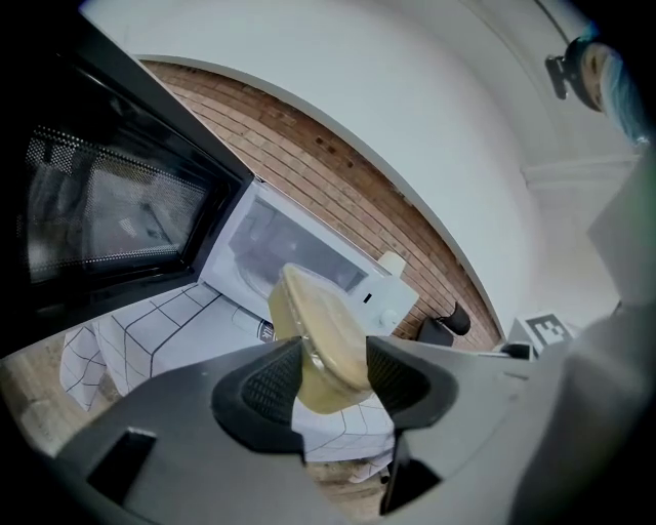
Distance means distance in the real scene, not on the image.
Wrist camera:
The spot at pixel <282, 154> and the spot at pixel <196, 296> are 714 millimetres apart.
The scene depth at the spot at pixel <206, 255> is 247 millimetres.
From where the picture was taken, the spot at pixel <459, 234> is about 737 millimetres away.
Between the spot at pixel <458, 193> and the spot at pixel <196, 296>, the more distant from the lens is the spot at pixel <458, 193>.
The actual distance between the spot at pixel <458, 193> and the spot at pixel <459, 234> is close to 235 millimetres.
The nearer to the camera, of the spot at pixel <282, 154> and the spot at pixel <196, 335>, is the spot at pixel <196, 335>.
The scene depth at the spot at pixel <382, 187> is 755 millimetres.
